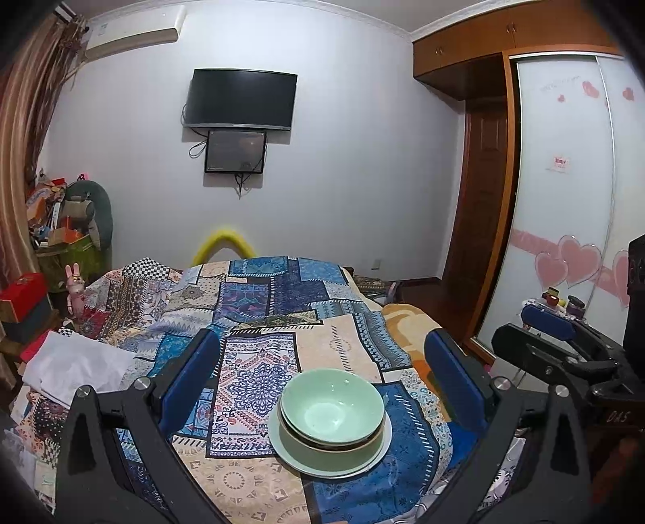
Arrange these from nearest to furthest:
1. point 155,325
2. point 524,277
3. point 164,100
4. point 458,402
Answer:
point 458,402 < point 155,325 < point 524,277 < point 164,100

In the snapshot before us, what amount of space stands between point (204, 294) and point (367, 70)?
1.982m

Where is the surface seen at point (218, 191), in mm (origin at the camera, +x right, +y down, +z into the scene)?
(-710, -469, 1538)

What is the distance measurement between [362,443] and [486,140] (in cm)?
248.5

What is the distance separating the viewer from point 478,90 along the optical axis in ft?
4.998

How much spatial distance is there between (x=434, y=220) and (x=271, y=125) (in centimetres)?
174.0

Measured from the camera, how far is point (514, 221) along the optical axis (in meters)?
1.113

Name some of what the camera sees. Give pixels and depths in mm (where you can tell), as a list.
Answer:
- darker green bowl (322, 463): 246 mm
- pale green bowl (332, 407): 344 mm
- patchwork cover (258, 315)
- pale green plate (282, 448): 277 mm

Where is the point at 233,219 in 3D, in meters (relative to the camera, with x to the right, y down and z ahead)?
(-0.626, -0.289, 1.634)

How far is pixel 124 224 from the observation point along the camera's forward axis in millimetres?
1334

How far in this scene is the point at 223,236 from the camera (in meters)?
1.624

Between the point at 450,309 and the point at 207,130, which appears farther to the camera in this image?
the point at 450,309

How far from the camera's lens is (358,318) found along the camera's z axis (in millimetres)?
675

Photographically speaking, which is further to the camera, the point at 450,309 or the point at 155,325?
the point at 450,309

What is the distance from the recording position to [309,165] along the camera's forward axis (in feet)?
5.559

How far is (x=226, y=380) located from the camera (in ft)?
1.399

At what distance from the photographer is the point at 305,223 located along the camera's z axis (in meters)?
1.832

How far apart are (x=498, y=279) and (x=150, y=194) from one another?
91.82 inches
